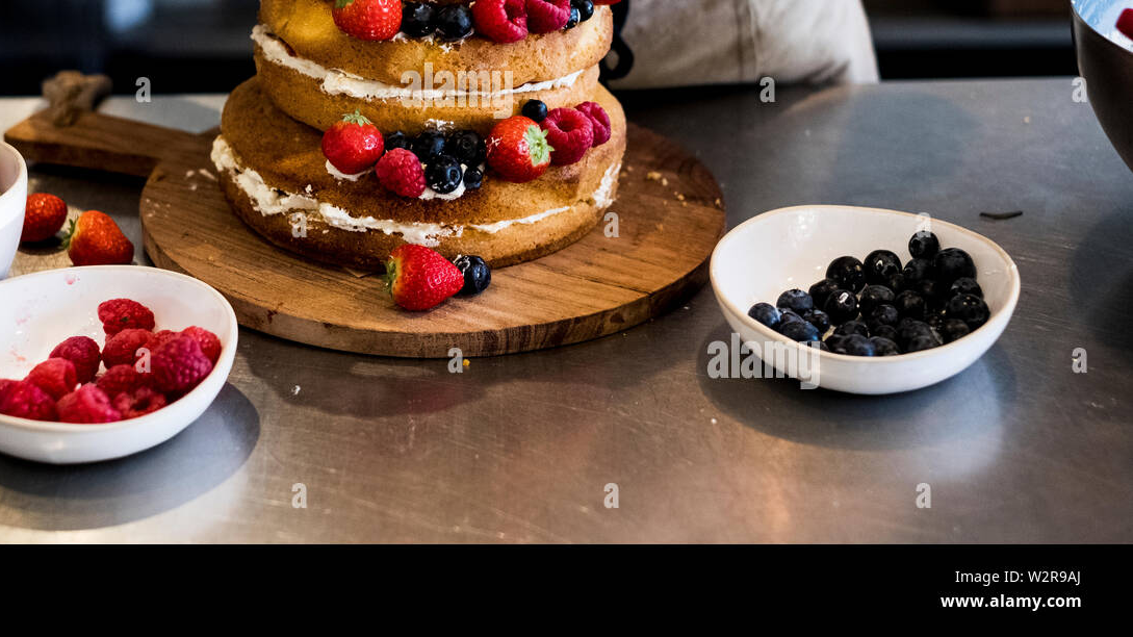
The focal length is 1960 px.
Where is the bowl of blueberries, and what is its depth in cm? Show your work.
Position in the image: (863, 295)
Edges: (712, 281), (1014, 308)
Apparent size = sqrt((1014 - 712)^2 + (308 - 281)^2) = 303 px
True size: about 15.1 cm
Depth = focal length * true size / apparent size = 1960 * 15.1 / 303 = 97.7 cm
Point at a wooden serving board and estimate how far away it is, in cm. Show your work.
Position in the image: (353, 302)
Edges: (6, 139), (704, 280)
Apparent size = sqrt((704 - 6)^2 + (280 - 139)^2) = 712 px
True size: about 37.9 cm
Depth = focal length * true size / apparent size = 1960 * 37.9 / 712 = 104.3 cm
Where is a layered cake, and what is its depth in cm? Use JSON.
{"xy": [428, 41], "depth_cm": 101.3}
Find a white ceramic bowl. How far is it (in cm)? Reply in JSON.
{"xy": [37, 330], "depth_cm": 96.0}
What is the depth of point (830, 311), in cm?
97.1
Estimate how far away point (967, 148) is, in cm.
120.5
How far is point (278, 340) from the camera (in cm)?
100.5
